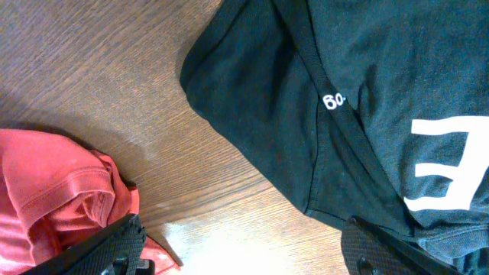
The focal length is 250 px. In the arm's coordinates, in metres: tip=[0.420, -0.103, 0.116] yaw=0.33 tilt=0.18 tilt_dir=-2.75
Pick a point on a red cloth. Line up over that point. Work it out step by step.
Red cloth: pixel (66, 195)
Going straight down, the gripper lands at: (267, 123)
Gap right in the picture ≈ -0.183 m
Gap up in the picture ≈ -0.077 m
Picture right, in the arm's axes = (cos(yaw), sin(yaw)) = (cos(0.33), sin(0.33)) = (0.946, 0.324)
Picture up, in the arm's axes = (-sin(yaw), cos(yaw)) = (-0.324, 0.946)
Move = gap right × picture right + gap up × picture up = -0.183 × (0.946, 0.324) + (-0.077) × (-0.324, 0.946) = (-0.148, -0.132) m
Goal = tip + move = (0.420, -0.103) + (-0.148, -0.132) = (0.272, -0.235) m
Length of the move = √((-0.148)² + (-0.132)²) = 0.198 m
Lined up before the move (within 0.02 m)? 0.198 ≥ 0.02, so no
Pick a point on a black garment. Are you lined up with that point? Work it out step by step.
Black garment: pixel (380, 61)
Going straight down, the gripper lands at: (267, 123)
Gap right in the picture ≈ 0.071 m
Gap up in the picture ≈ 0.049 m
Picture right, in the arm's axes = (cos(yaw), sin(yaw)) = (cos(0.33), sin(0.33)) = (0.946, 0.324)
Picture up, in the arm's axes = (-sin(yaw), cos(yaw)) = (-0.324, 0.946)
Move = gap right × picture right + gap up × picture up = 0.071 × (0.946, 0.324) + 0.049 × (-0.324, 0.946) = (0.051, 0.069) m
Goal = tip + move = (0.420, -0.103) + (0.051, 0.069) = (0.471, -0.034) m
Length of the move = √(0.051² + 0.069²) = 0.086 m
Lined up (within 0.02 m)? 0.086 ≥ 0.02, so no
